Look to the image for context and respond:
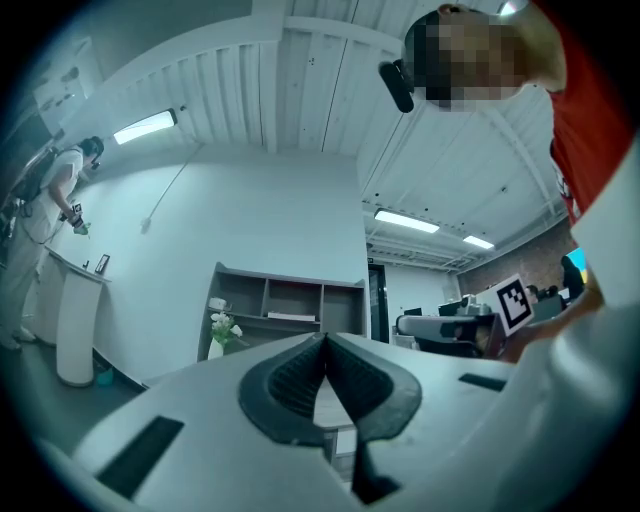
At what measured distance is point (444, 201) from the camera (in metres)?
2.110

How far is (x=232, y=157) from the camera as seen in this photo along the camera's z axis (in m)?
1.343

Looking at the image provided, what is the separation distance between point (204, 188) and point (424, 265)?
17.004 ft

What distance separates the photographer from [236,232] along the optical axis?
3.372 ft

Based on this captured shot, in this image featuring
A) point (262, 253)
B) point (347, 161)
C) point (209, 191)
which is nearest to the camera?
point (262, 253)

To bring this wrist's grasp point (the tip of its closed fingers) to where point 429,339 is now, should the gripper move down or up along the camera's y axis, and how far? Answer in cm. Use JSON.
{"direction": "down", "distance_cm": 4.9}

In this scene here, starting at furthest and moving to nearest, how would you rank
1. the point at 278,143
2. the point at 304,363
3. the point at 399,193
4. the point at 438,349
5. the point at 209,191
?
the point at 399,193
the point at 278,143
the point at 209,191
the point at 438,349
the point at 304,363

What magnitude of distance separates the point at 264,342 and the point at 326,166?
1.713m

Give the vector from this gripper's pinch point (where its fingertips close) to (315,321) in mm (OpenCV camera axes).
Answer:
(-41, 283, 638)

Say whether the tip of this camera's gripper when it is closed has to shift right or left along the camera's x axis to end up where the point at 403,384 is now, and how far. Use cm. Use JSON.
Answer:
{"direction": "right", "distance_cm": 2.4}

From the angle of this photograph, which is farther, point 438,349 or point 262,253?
point 262,253

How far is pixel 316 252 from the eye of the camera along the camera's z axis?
107.5 cm

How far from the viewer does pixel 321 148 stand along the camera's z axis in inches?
63.19

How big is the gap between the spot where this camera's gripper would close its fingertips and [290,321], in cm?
69.5

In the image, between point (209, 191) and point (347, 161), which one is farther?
point (347, 161)

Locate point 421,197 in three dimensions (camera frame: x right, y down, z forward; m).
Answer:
(1.645, -0.989, 2.129)

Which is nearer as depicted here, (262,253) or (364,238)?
(262,253)

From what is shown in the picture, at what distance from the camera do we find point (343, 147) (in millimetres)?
1578

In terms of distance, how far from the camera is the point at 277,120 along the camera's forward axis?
4.006 feet

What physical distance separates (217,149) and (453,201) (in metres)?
3.653

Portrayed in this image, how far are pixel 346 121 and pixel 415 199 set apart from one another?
1661mm

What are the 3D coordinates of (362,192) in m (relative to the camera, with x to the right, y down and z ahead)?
(0.633, -1.013, 2.201)

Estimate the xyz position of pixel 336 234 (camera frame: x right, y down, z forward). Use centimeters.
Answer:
(11.4, -17.8, 116.7)

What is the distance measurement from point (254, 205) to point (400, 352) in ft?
4.340

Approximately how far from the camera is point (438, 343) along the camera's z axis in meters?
0.140

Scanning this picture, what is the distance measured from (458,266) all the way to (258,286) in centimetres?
604.2

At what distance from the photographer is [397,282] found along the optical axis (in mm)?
3937
